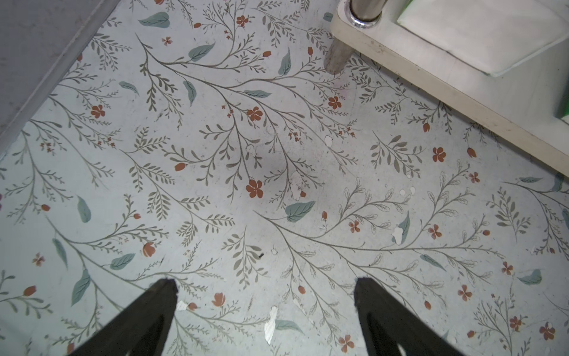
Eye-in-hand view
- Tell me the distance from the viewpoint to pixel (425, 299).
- Estimated at 19.8 centimeters.
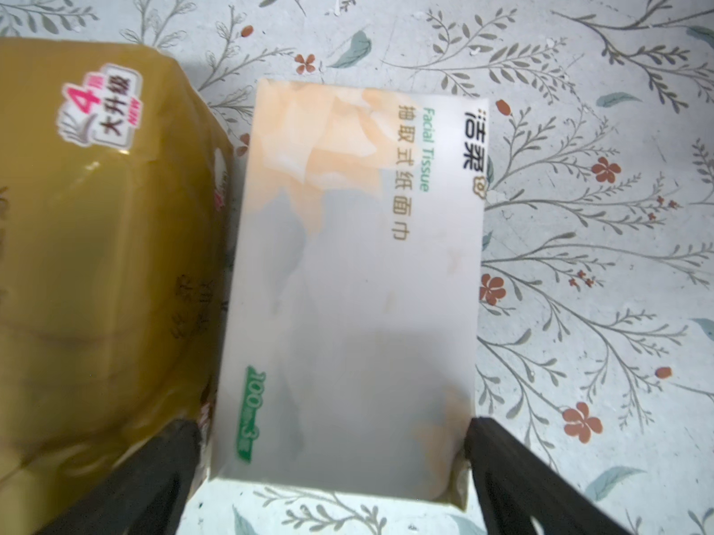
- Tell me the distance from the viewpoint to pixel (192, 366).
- Estimated at 11.9 centimeters.
